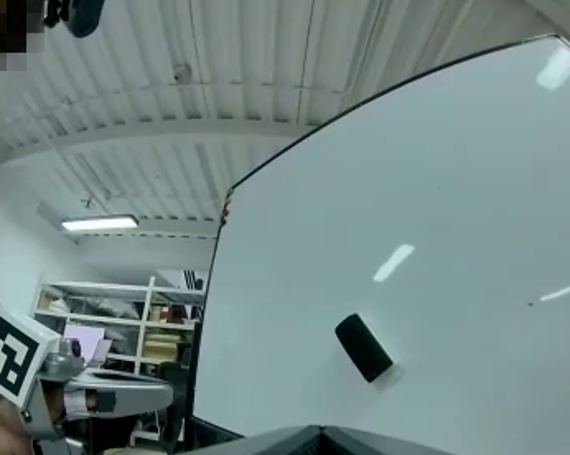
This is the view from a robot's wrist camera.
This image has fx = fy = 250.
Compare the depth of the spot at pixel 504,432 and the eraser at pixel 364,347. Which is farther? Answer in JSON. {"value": "eraser at pixel 364,347"}
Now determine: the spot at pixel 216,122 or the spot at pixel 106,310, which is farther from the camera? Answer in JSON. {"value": "spot at pixel 106,310"}
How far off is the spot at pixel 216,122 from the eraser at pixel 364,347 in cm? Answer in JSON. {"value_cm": 246.7}
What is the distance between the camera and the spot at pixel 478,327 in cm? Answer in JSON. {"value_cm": 25.9}
